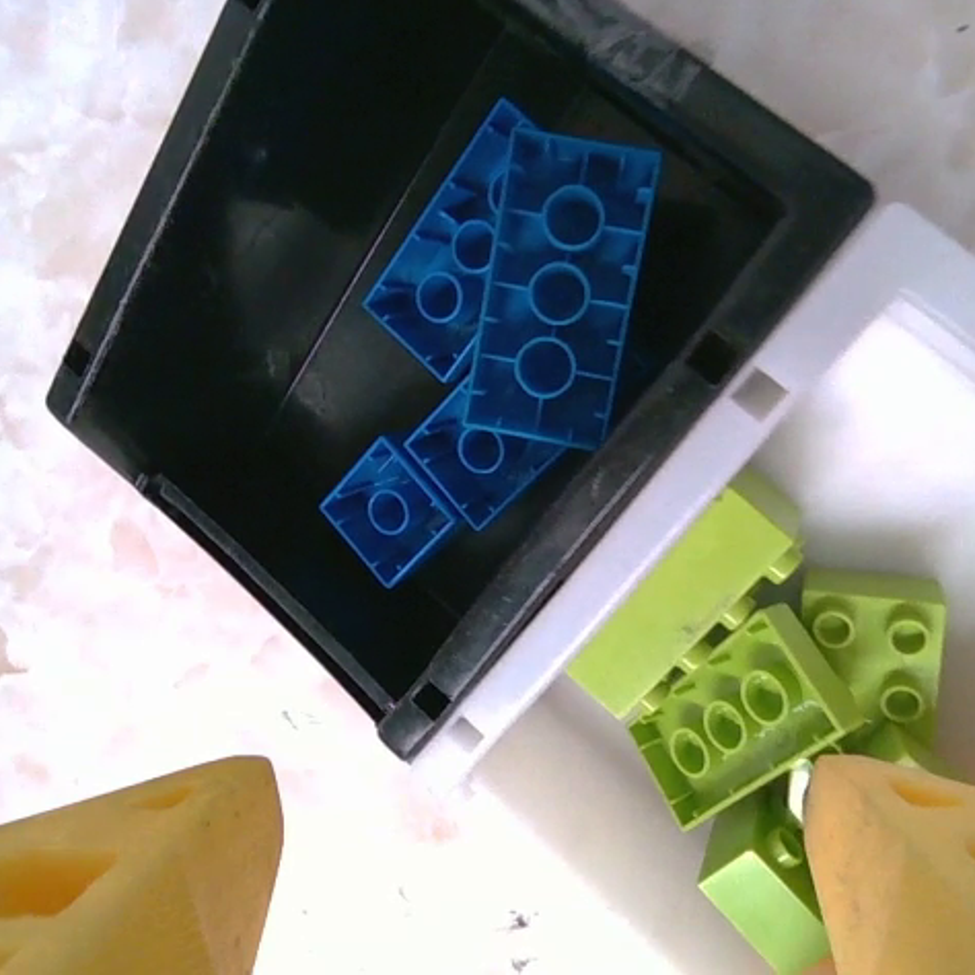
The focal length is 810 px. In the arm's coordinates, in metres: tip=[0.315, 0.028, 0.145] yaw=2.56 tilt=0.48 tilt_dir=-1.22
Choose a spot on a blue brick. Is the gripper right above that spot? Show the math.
Blue brick: at (576, 198)
Where the gripper would land: (708, 574)
Offset right in the picture: about -0.029 m
Offset up in the picture: about 0.083 m
Picture right, in the arm's axes = (cos(yaw), sin(yaw)) = (cos(2.56), sin(2.56)) = (-0.836, 0.549)
Picture up, in the arm's axes = (-sin(yaw), cos(yaw)) = (-0.549, -0.836)
Move = offset right * picture right + offset up * picture up = -0.029 * (-0.836, 0.549) + 0.083 * (-0.549, -0.836) = (-0.021, -0.085) m
Target = tip + move = (0.315, 0.028) + (-0.021, -0.085) = (0.294, -0.057) m
Distance to move = sqrt((-0.021)^2 + (-0.085)^2) = 0.088 m
Lined up (within 0.02 m)? 0.088 >= 0.02, so no
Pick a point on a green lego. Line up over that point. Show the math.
Green lego: at (766, 706)
Where the gripper would land: (708, 574)
Offset right in the picture: about 0.013 m
Offset up in the picture: about -0.032 m
Picture right, in the arm's axes = (cos(yaw), sin(yaw)) = (cos(2.56), sin(2.56)) = (-0.836, 0.549)
Picture up, in the arm's axes = (-sin(yaw), cos(yaw)) = (-0.549, -0.836)
Move = offset right * picture right + offset up * picture up = 0.013 * (-0.836, 0.549) + (-0.032) * (-0.549, -0.836) = (0.007, 0.034) m
Target = tip + move = (0.315, 0.028) + (0.007, 0.034) = (0.322, 0.062) m
Distance to move = sqrt(0.007^2 + 0.034^2) = 0.035 m
Lined up already (within 0.02 m)? 0.035 >= 0.02, so no
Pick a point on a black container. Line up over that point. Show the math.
Black container: at (231, 377)
Where the gripper would land: (708, 574)
Offset right in the picture: about -0.135 m
Offset up in the picture: about 0.044 m
Picture right, in the arm's axes = (cos(yaw), sin(yaw)) = (cos(2.56), sin(2.56)) = (-0.836, 0.549)
Picture up, in the arm's axes = (-sin(yaw), cos(yaw)) = (-0.549, -0.836)
Move = offset right * picture right + offset up * picture up = -0.135 * (-0.836, 0.549) + 0.044 * (-0.549, -0.836) = (0.089, -0.111) m
Target = tip + move = (0.315, 0.028) + (0.089, -0.111) = (0.404, -0.083) m
Distance to move = sqrt(0.089^2 + (-0.111)^2) = 0.142 m
Lined up already (within 0.02 m)? 0.142 >= 0.02, so no
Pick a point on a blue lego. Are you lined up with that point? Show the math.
Blue lego: at (426, 297)
Where the gripper would land: (708, 574)
Offset right in the picture: about -0.077 m
Offset up in the picture: about 0.064 m
Picture right, in the arm's axes = (cos(yaw), sin(yaw)) = (cos(2.56), sin(2.56)) = (-0.836, 0.549)
Picture up, in the arm's axes = (-sin(yaw), cos(yaw)) = (-0.549, -0.836)
Move = offset right * picture right + offset up * picture up = -0.077 * (-0.836, 0.549) + 0.064 * (-0.549, -0.836) = (0.029, -0.096) m
Target = tip + move = (0.315, 0.028) + (0.029, -0.096) = (0.344, -0.068) m
Distance to move = sqrt(0.029^2 + (-0.096)^2) = 0.100 m
Lined up (within 0.02 m)? 0.100 >= 0.02, so no
